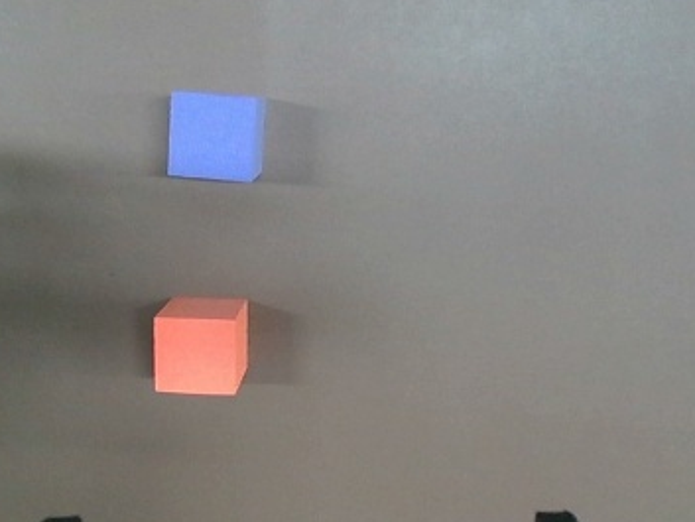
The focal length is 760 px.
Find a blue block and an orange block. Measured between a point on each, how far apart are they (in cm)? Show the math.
Blue block: at (213, 129), depth ≈ 54.6 cm
Orange block: at (201, 333), depth ≈ 57.8 cm
Offset in the image plane ≈ 15.1 cm
Depth offset = 57.8 - 54.6 = 3.2 cm
Total distance = sqrt(offset in the image plane^2 + depth offset^2) = sqrt(15.1^2 + 3.2^2) = 15.4 cm
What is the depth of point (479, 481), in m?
0.67
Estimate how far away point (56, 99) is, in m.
0.60
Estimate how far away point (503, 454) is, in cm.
66.0
